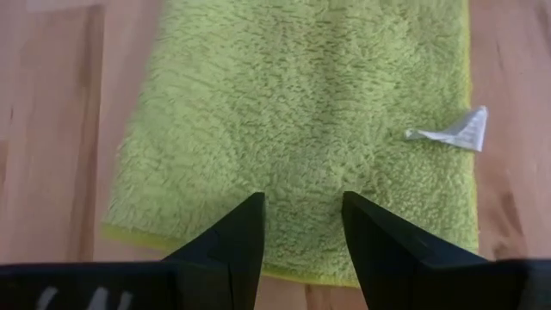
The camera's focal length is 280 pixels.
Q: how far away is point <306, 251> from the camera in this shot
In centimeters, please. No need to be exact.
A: ~11 centimeters
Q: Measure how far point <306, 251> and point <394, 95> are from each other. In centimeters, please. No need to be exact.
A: ~7 centimeters
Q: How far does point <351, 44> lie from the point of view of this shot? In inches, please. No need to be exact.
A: ~5 inches
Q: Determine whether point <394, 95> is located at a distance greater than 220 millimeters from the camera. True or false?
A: false
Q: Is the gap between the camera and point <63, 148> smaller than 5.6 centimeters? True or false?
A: false
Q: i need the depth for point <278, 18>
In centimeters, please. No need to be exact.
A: ~13 centimeters
